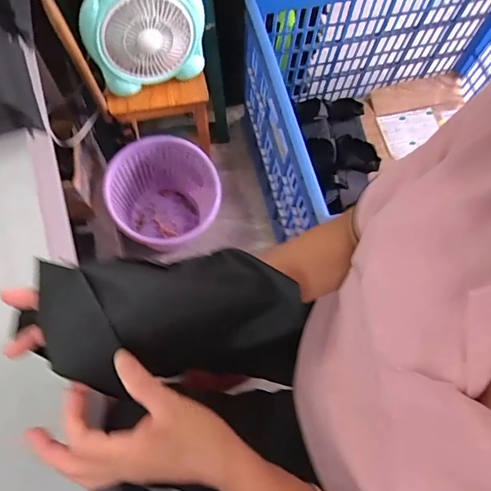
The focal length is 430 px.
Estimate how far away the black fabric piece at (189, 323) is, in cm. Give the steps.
Edge pixels: (33, 321), (310, 304)
Physical size ≈ 25.2 cm
Apparent size = √((310 - 33)² + (321 - 304)²) = 278 px
Depth = focal length · physical size / apparent size = 430 · 25.2 / 278 = 39.0 cm
